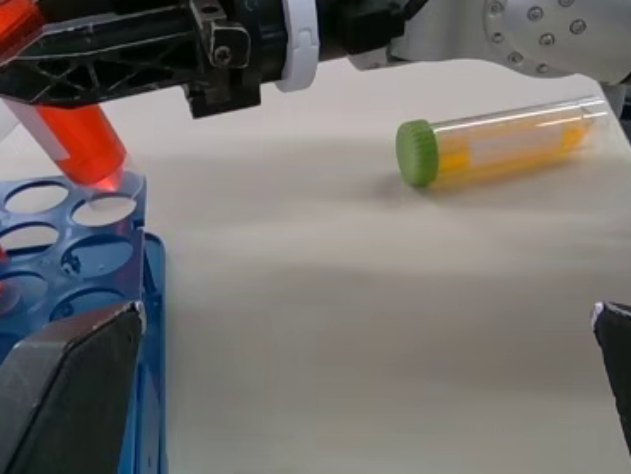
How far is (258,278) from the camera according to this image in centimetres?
33.4

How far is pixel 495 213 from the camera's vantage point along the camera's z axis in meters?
0.364

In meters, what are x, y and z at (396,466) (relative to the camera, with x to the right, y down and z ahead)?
(0.029, 0.083, 0.238)

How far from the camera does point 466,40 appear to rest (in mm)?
264

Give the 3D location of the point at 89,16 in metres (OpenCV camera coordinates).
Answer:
(-0.085, -0.083, 0.259)

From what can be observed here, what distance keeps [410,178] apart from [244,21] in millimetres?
174

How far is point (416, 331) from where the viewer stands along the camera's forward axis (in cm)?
29.4

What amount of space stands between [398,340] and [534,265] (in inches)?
3.34

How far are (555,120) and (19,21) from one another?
28.2 cm

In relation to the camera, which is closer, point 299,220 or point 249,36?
point 249,36

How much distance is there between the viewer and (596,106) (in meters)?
0.445

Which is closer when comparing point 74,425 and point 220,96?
point 74,425

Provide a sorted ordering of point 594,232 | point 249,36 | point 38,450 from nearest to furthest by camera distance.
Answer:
point 38,450, point 249,36, point 594,232

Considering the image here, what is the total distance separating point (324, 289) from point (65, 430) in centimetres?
25.5

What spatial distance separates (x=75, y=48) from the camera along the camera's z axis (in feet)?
0.750

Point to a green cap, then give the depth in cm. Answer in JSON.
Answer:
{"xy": [416, 154], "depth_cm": 37.0}

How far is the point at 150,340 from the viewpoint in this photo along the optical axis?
11.02 inches

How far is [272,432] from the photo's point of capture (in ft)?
0.836
